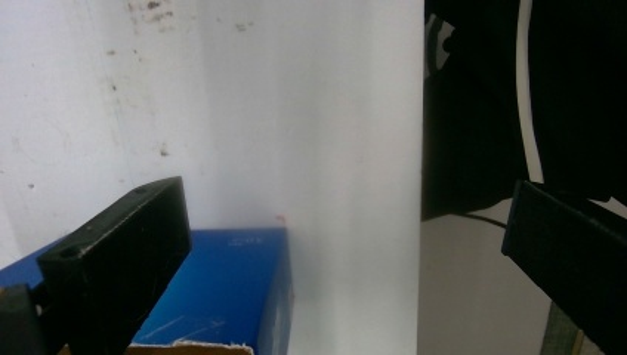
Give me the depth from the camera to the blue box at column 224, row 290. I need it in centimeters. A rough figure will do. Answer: 24cm
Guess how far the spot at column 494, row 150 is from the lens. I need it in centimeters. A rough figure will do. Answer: 39cm
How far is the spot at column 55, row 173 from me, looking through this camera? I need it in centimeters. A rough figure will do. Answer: 34cm
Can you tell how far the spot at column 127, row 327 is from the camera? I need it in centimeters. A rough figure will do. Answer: 7cm
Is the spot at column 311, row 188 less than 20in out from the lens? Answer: Yes
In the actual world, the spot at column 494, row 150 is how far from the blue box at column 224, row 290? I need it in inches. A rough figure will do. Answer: 14in
